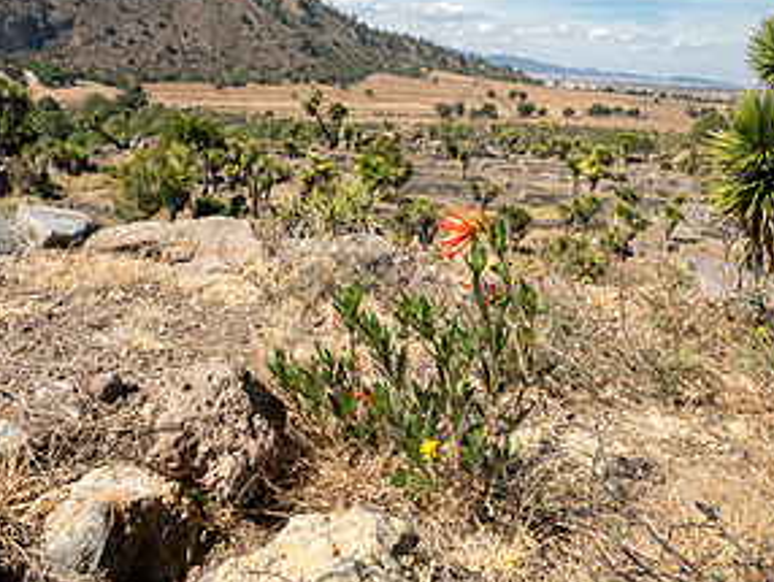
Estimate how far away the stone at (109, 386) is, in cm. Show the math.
Endpoints: (80, 384), (138, 388)
Real size ≈ 29.4 cm
Size in pixels = √((138 - 80)² + (388 - 384)²) = 58 px
Focal length ≈ 610 px
Depth = focal length · real size / size in pixels = 610 · 29.4 / 58 = 309.2 cm
